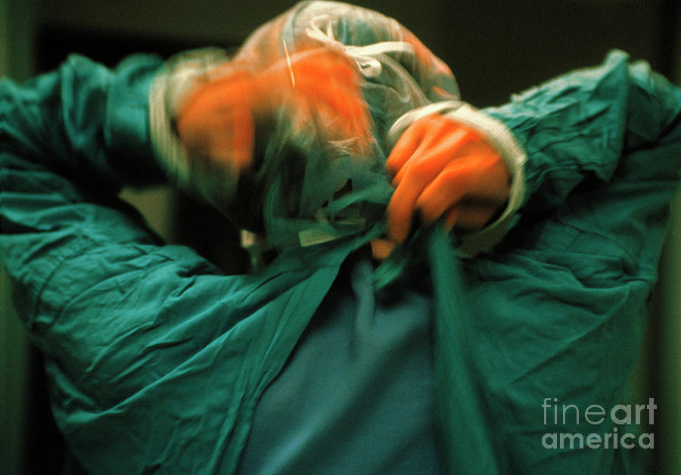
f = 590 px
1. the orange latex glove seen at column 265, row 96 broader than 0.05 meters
Yes.
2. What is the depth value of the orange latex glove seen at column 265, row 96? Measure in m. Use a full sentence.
The distance between the lens and the orange latex glove seen at column 265, row 96 is 0.475 meters.
